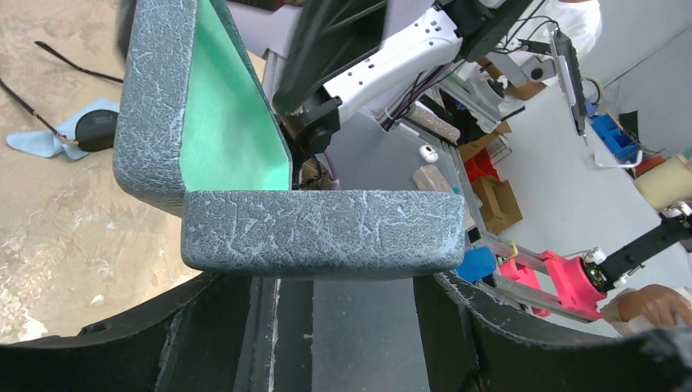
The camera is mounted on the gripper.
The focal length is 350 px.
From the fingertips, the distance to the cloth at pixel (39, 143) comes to 38 cm.
